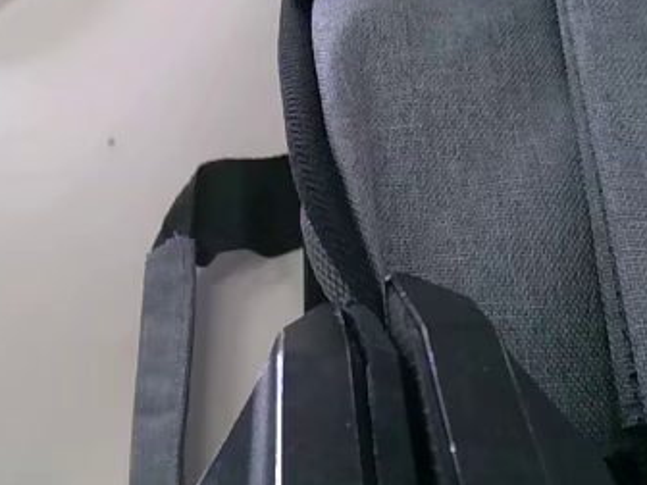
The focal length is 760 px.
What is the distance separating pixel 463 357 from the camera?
73 mm

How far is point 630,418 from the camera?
3.43 inches

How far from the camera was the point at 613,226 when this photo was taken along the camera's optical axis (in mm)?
100

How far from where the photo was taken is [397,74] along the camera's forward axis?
125mm

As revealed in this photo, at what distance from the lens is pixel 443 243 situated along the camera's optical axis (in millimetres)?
110

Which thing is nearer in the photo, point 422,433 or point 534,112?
point 422,433

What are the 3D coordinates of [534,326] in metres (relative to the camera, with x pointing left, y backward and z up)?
(-0.028, -0.102, -0.011)

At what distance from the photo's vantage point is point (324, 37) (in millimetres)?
131

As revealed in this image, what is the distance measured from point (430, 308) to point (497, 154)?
42 mm

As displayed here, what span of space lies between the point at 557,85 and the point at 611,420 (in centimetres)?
5.5

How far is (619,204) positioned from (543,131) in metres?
0.021

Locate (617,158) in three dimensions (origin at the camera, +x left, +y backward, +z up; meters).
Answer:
(-0.040, -0.105, 0.012)

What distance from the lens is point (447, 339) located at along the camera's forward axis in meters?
0.076

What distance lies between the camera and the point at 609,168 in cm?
10.4

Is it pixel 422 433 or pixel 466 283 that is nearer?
pixel 422 433

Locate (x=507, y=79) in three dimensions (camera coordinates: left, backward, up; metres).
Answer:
(-0.030, -0.124, 0.027)

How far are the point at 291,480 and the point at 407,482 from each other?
10 millimetres

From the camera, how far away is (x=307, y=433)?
65mm

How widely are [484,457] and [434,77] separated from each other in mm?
77
